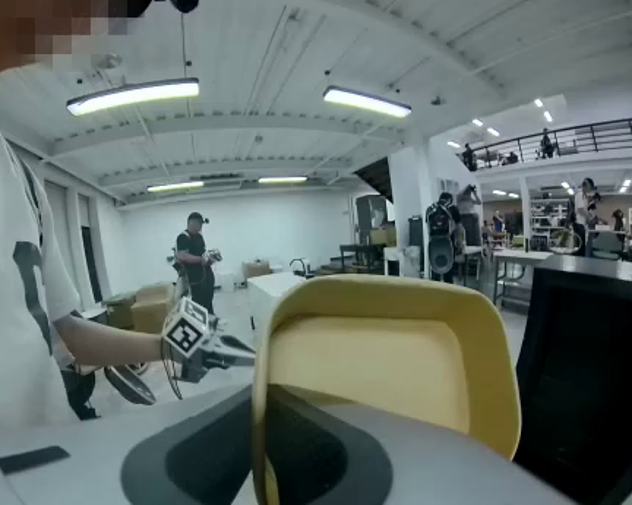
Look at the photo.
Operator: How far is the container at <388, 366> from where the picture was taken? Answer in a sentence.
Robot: The distance between the lens and the container at <388, 366> is 0.14 m.
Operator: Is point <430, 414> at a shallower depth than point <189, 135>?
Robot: Yes.
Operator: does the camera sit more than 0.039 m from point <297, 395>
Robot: Yes.
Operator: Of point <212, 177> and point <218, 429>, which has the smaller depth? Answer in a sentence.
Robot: Depth-wise, of point <212, 177> and point <218, 429>, the nearer is point <218, 429>.
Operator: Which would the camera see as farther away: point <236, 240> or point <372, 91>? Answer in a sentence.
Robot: Given point <236, 240> and point <372, 91>, the farther one from the lens is point <236, 240>.
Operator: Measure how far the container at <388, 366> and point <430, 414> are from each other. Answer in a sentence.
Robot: The estimated distance from point <430, 414> to the container at <388, 366> is 0.06 m.
